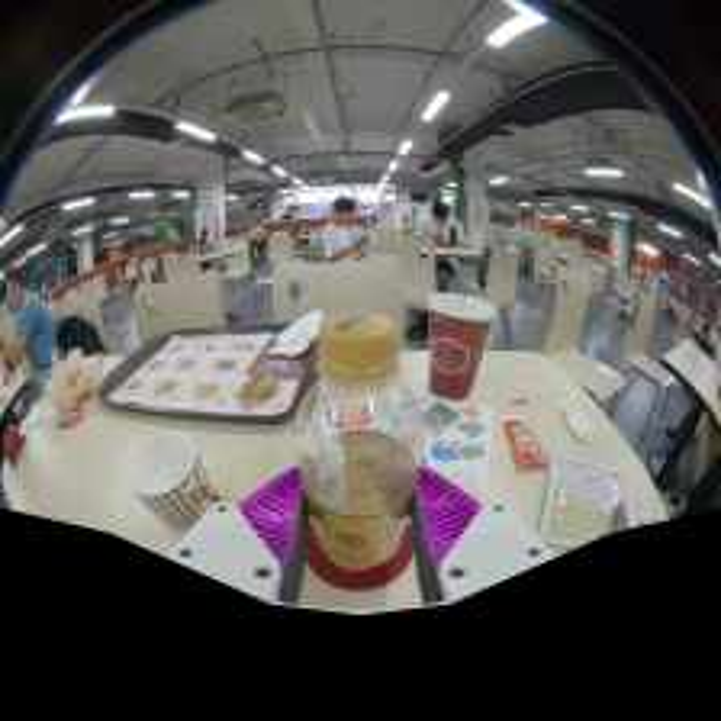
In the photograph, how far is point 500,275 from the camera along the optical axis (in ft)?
5.30

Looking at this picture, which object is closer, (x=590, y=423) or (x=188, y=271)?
(x=590, y=423)

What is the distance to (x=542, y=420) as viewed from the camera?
0.32 meters

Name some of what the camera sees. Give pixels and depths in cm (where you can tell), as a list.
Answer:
- clear plastic bottle (362,452)
- tray (207,374): 40.0 cm
- red paper cup (461,342): 32.0 cm
- white table (226,452): 27.3 cm
- patterned paper cup (172,487): 15.8 cm

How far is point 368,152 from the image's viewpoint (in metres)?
5.59

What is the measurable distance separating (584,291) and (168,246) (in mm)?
7116

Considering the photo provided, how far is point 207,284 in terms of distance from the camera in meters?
0.68

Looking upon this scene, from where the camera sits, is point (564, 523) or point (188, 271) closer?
point (564, 523)

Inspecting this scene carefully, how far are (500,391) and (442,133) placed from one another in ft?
22.18

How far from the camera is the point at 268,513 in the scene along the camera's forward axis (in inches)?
3.61

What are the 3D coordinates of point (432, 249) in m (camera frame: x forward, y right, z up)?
(1.508, 0.408, 0.633)

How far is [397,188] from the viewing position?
22.628ft

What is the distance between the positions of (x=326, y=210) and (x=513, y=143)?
16.959 ft

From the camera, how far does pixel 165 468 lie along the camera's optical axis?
0.20m

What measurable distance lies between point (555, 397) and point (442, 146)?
645.2 cm

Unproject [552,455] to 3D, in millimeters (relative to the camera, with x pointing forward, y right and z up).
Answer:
(256, 220, -112)

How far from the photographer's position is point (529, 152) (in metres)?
3.97

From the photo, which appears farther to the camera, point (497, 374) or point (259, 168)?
point (259, 168)
